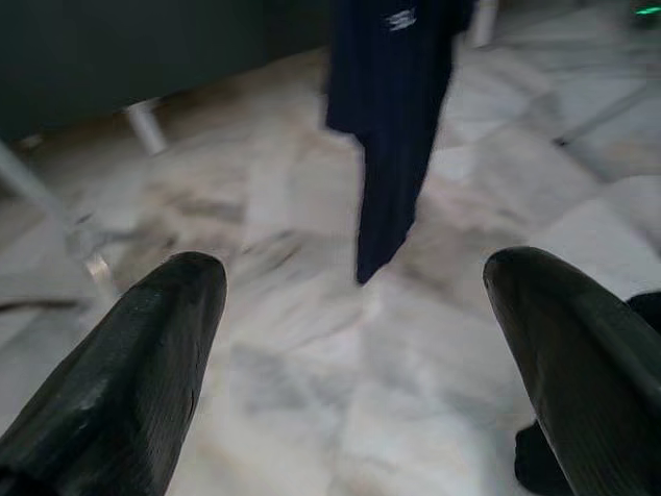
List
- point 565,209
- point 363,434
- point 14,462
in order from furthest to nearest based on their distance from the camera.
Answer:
point 565,209, point 363,434, point 14,462

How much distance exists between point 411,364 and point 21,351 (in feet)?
2.666

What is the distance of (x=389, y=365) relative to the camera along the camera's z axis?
797 millimetres

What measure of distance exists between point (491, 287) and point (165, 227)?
40.94 inches

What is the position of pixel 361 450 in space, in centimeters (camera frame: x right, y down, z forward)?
(5.2, 34.7, 71.8)

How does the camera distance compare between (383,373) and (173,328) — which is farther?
(383,373)

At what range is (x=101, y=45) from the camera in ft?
2.925

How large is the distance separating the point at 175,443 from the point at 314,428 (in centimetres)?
73.3

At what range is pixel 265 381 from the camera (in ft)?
2.635

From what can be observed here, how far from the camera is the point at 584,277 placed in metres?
0.079

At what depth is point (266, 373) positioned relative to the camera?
0.811m

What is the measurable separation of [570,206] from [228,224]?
0.791 m

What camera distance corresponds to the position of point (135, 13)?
2.845 feet

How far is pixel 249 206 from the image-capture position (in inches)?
41.15

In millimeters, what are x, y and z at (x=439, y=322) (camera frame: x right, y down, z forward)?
(215, 148, 832)

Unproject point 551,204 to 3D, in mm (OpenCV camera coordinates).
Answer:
(501, -98, 952)

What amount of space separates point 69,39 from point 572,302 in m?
1.078

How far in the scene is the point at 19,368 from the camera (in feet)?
2.855

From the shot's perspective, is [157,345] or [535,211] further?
[535,211]

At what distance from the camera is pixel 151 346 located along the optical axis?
6.3 cm

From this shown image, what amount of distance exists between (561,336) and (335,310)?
2.629 ft

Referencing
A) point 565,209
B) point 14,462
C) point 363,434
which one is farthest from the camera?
point 565,209
